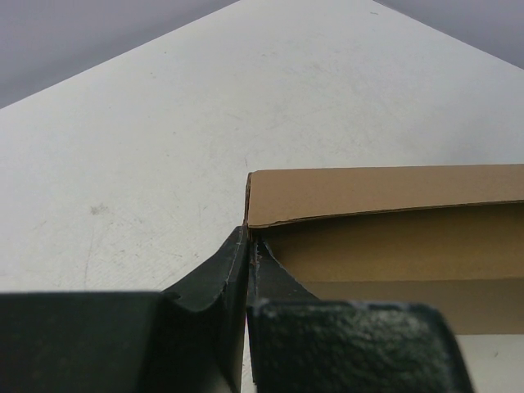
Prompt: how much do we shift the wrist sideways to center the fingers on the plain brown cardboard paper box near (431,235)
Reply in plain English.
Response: Best guess: 0.094 metres right.

